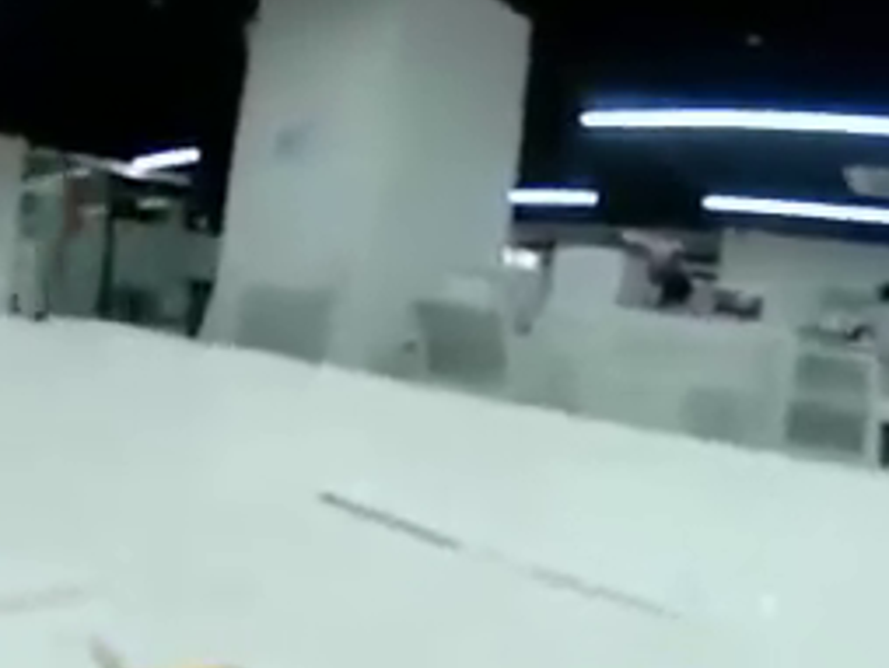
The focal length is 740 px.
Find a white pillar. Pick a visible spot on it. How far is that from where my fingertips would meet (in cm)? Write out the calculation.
Where the fingertips would meet: pixel (483, 639), depth: about 12.8 cm
White pillar: pixel (379, 127), depth: about 304.0 cm
Forward = object depth - fingertip depth = 304.0 - 12.8 = 291.2 cm
Right of the fingertips: about -19.2 cm
Down from the fingertips: about -95.8 cm
Distance = sqrt(forward^2 + right^2 + down^2) = sqrt(291.2^2 + (-19.2)^2 + (-95.8)^2) = 307.2 cm
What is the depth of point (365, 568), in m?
0.34
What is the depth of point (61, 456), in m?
0.45
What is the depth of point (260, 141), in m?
3.44
